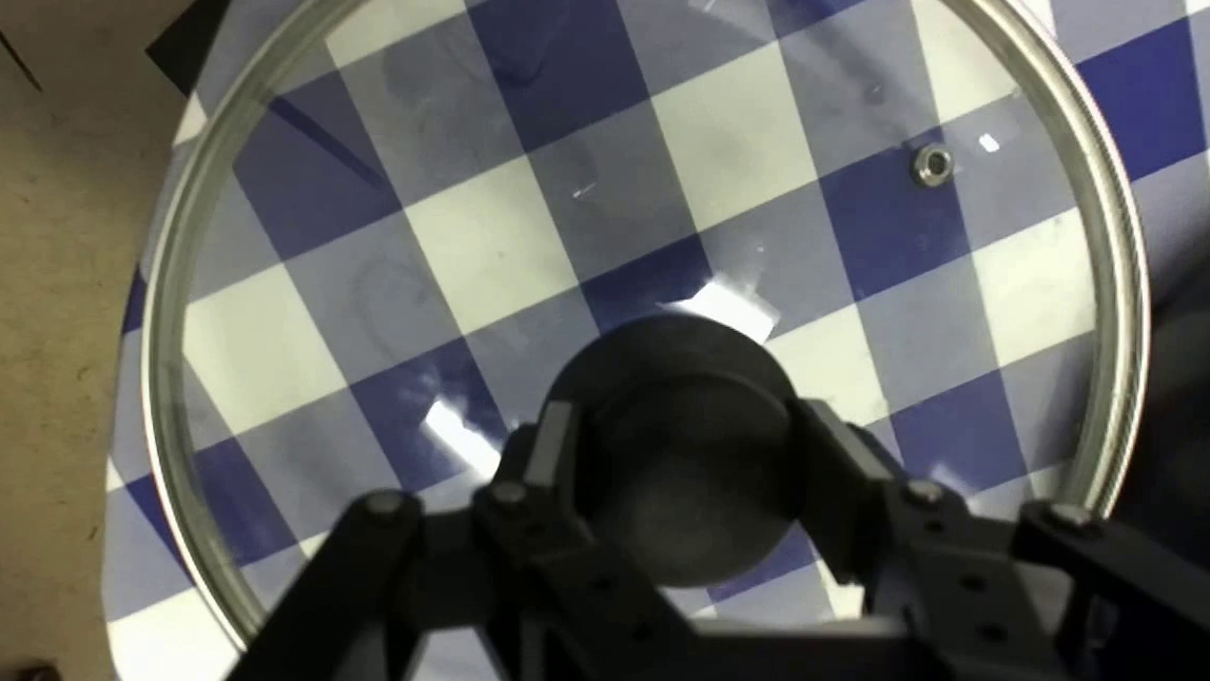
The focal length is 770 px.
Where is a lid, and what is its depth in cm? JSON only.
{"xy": [514, 163], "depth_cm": 23.0}
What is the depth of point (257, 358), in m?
0.24
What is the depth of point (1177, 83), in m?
0.24
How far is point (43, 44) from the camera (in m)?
0.86
